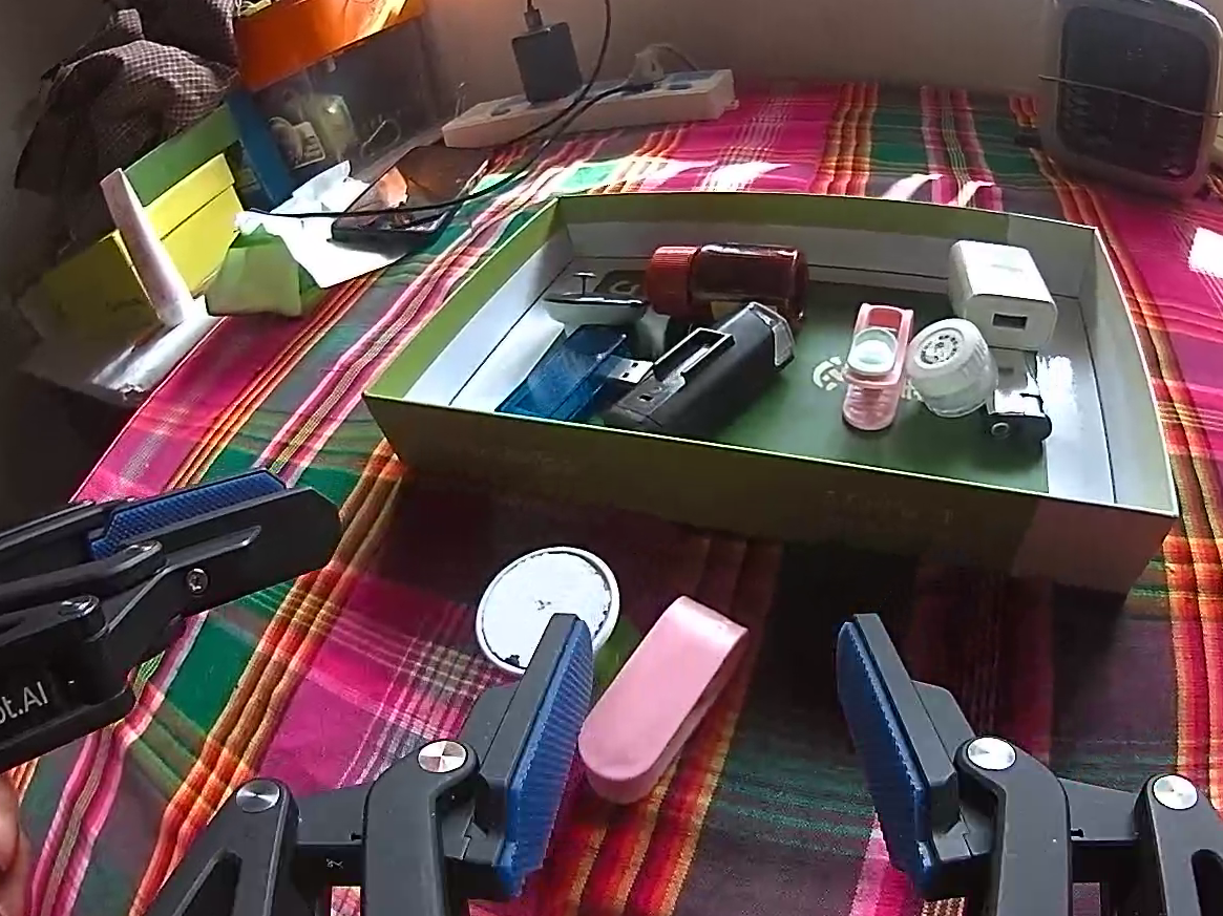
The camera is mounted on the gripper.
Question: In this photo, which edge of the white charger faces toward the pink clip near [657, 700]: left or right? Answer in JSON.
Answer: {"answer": "left"}

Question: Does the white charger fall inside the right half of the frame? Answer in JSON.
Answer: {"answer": "yes"}

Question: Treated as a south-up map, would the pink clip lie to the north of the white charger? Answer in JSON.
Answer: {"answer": "yes"}

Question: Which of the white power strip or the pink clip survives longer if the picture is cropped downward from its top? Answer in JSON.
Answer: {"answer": "the pink clip"}

